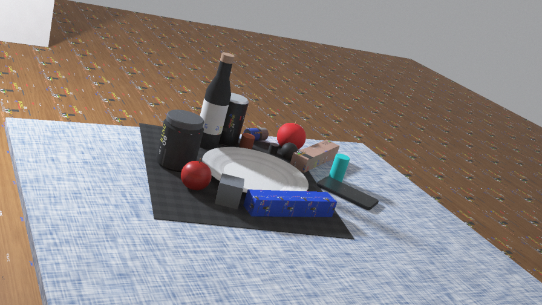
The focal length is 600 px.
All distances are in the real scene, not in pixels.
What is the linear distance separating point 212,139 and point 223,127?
5.1 centimetres

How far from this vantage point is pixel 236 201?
1.207 meters

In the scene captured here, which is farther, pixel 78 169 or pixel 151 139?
pixel 151 139

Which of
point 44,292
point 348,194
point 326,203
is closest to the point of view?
point 44,292

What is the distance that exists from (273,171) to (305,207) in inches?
7.90

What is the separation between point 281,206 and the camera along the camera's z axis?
1222 millimetres

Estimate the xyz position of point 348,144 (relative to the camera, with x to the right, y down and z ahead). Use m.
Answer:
(0.226, -0.022, 1.770)

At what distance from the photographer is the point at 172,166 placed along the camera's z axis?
128.3cm

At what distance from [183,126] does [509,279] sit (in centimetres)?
74.8

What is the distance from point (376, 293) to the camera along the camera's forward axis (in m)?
1.067

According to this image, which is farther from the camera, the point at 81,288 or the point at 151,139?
the point at 151,139

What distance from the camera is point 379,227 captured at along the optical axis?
131.8 centimetres

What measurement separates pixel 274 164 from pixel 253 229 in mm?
316

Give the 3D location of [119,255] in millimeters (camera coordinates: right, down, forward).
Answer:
(-243, 164, 966)

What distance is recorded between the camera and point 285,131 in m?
1.558

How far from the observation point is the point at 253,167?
1417 mm

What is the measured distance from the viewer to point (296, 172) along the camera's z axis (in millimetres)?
1428
